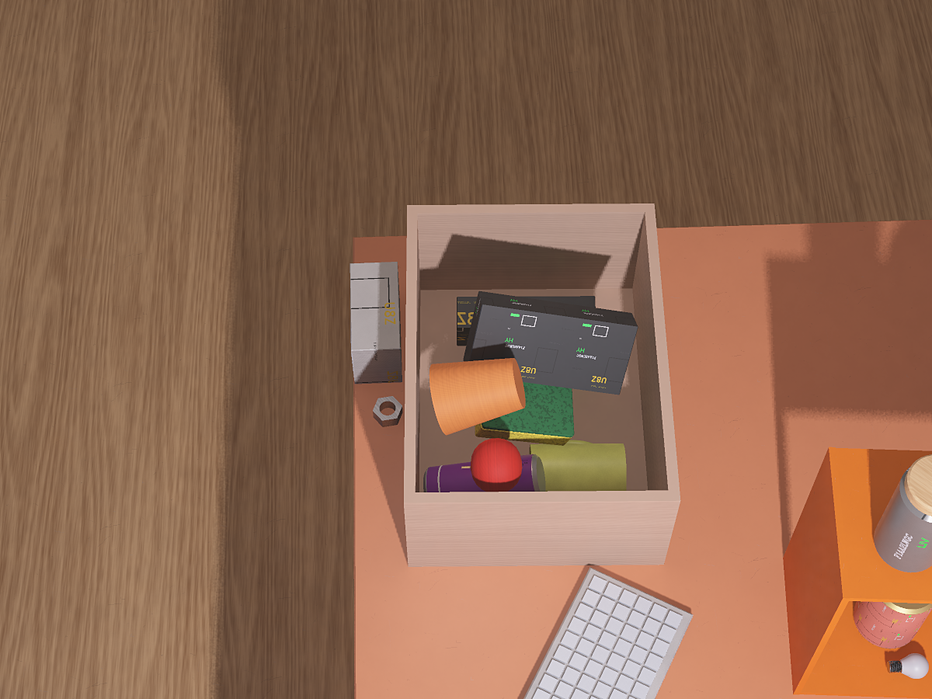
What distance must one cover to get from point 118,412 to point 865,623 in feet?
4.747

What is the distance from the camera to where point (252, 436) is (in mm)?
2755

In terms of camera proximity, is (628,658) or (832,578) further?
(628,658)

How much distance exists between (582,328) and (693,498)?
0.265m

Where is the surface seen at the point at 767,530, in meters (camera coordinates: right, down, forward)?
(0.359, 0.215, 1.909)

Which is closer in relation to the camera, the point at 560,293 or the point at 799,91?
the point at 560,293

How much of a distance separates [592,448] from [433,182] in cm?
125.2

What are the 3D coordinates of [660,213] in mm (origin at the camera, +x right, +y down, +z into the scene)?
(364, -253, 3003)

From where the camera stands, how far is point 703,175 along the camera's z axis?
3050mm

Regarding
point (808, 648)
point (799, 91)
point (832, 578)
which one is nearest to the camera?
point (832, 578)

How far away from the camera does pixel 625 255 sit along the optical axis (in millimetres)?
2020

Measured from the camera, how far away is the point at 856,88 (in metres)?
3.164

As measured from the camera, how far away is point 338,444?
9.010 feet

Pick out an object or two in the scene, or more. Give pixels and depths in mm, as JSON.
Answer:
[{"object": "cup", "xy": [474, 391], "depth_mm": 1779}, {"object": "bulb", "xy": [909, 665], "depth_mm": 1788}]

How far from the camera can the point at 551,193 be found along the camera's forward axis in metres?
3.028

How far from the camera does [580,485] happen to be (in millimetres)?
1866

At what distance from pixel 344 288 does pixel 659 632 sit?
125.3cm

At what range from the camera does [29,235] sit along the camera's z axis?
297.4cm
